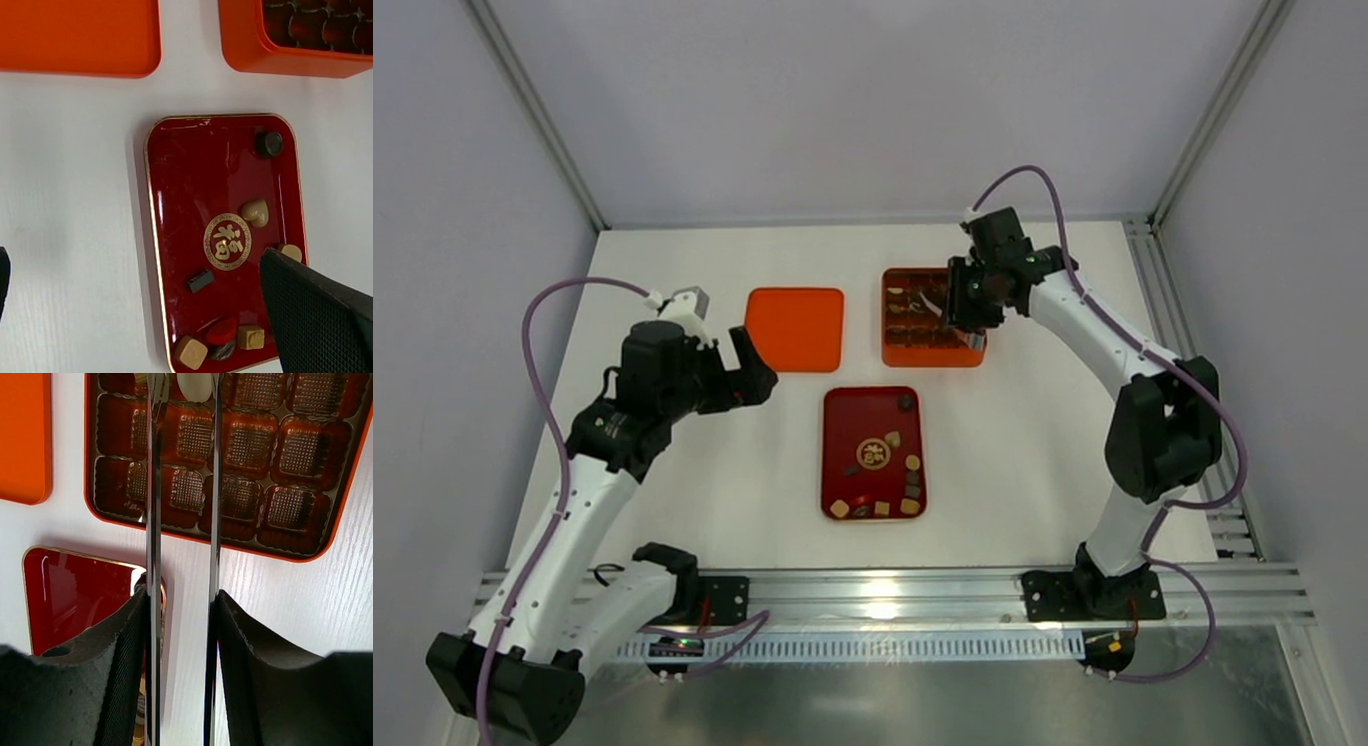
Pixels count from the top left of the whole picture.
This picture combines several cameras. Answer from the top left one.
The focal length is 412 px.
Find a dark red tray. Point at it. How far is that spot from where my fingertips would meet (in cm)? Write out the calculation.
Where the fingertips would meet: at (133, 259), depth ~ 14.9 cm
Dark red tray: at (194, 186), depth ~ 38.5 cm
Ahead = object depth - fingertip depth = 38.5 - 14.9 = 23.6 cm
Right of the fingertips ~ 5.2 cm
Down from the fingertips ~ -3.9 cm
Straight-line distance = sqrt(ahead**2 + right**2 + down**2) = sqrt(23.6**2 + 5.2**2 + (-3.9)**2) = 24.5 cm
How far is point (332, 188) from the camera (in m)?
0.46
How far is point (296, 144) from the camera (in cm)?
41.3
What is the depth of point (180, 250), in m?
0.38
